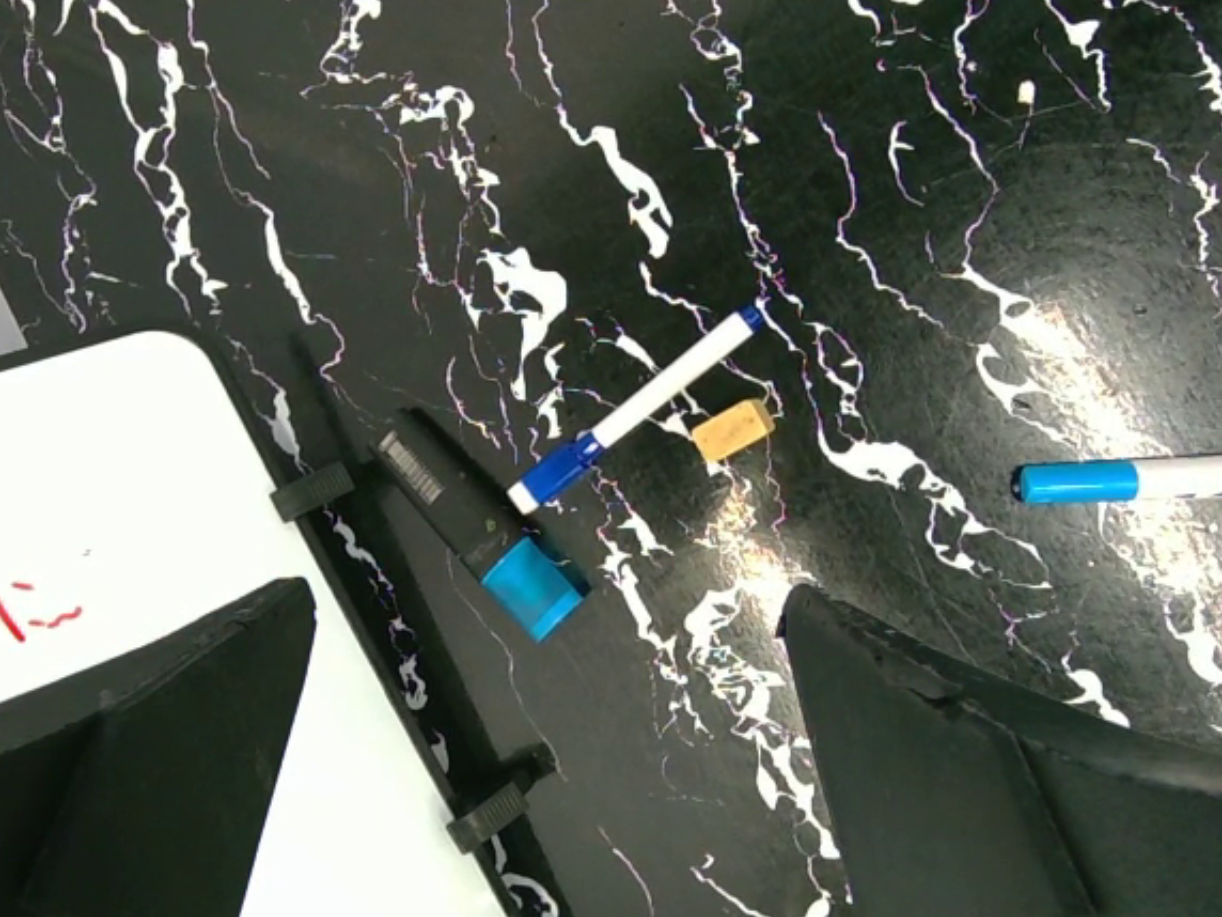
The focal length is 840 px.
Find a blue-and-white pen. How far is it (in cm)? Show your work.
Position in the image: (567, 462)
Opposite edges: (516, 503), (760, 312)
Size in pixels = √((760 - 516)² + (503 - 312)²) = 310 px
Real size ≈ 11.2 cm
Depth = focal length × real size / size in pixels = 840 × 11.2 / 310 = 30.3 cm
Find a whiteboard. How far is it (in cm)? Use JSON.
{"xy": [73, 501], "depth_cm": 29.0}
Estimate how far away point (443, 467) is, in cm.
32.5
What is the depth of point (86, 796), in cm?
7.9
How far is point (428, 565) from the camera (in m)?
0.346
